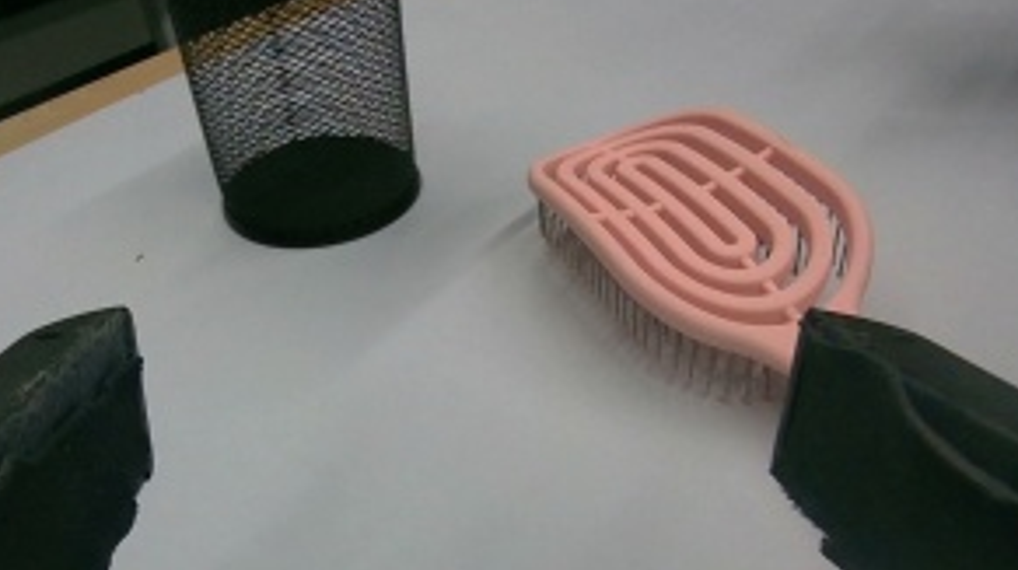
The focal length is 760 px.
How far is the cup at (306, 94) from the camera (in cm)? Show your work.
True span ≈ 7.5 cm
Edges: (198, 106), (407, 84)
Apparent span = √((407 − 198)² + (106 − 84)²) = 210 px
Depth = focal length × true span / apparent span = 760 × 7.5 / 210 = 27.1 cm
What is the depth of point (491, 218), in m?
0.294
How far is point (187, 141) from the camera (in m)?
0.374
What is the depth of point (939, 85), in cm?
35.1
